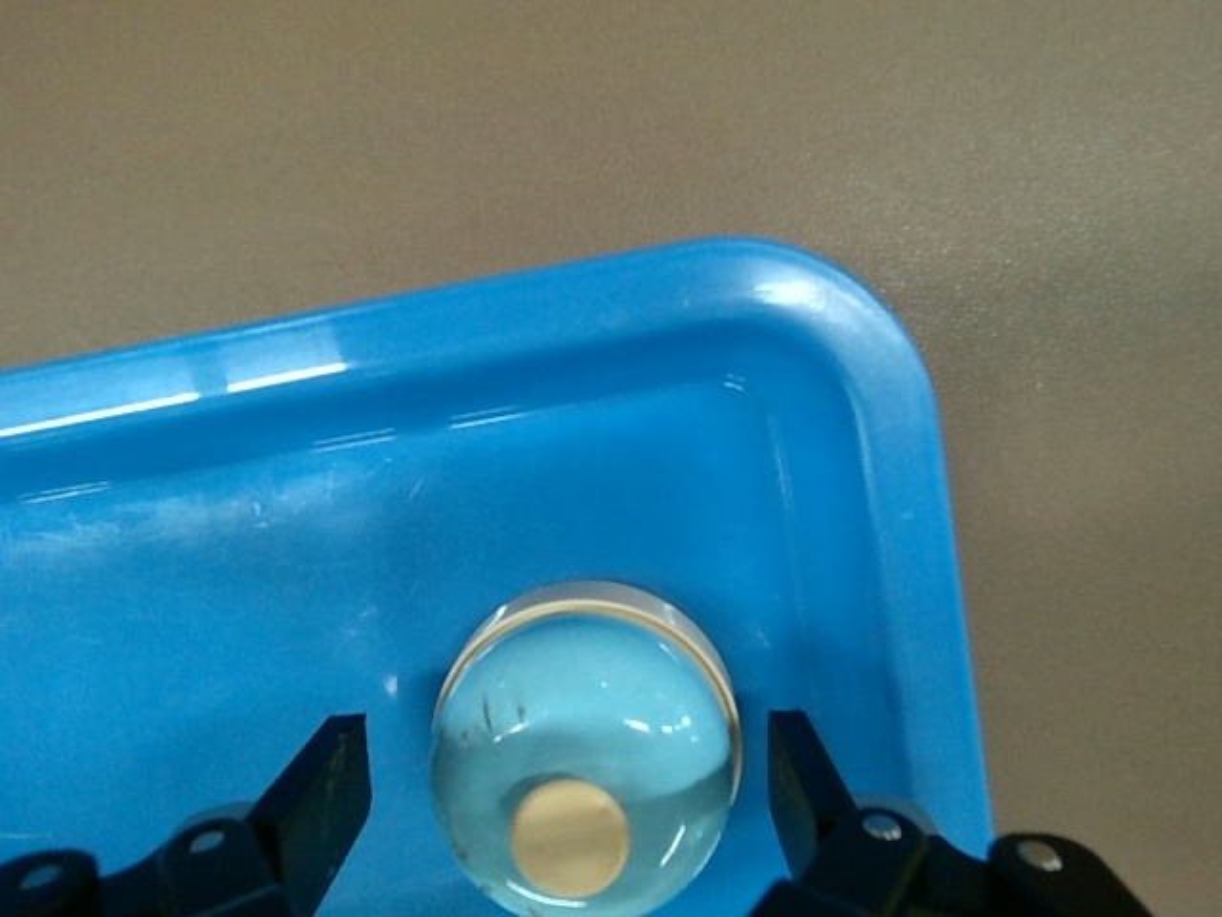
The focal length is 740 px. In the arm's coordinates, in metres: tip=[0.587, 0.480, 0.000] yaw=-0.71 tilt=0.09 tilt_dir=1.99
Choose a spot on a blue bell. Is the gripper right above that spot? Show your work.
Blue bell: at (587, 736)
Where the gripper would land: (566, 730)
Offset right in the picture ≈ 0.008 m
Offset up in the picture ≈ 0.014 m
Picture right, in the arm's axes = (cos(yaw), sin(yaw)) = (cos(-0.71), sin(-0.71)) = (0.758, -0.652)
Picture up, in the arm's axes = (-sin(yaw), cos(yaw)) = (0.652, 0.758)
Move = offset right × picture right + offset up × picture up = 0.008 × (0.758, -0.652) + 0.014 × (0.652, 0.758) = (0.015, 0.005) m
New position = tip + move = (0.587, 0.480) + (0.015, 0.005) = (0.602, 0.485) m
Distance to move = √(0.015² + 0.005²) = 0.016 m
Lined up (within 0.02 m)? 0.016 < 0.02, so yes
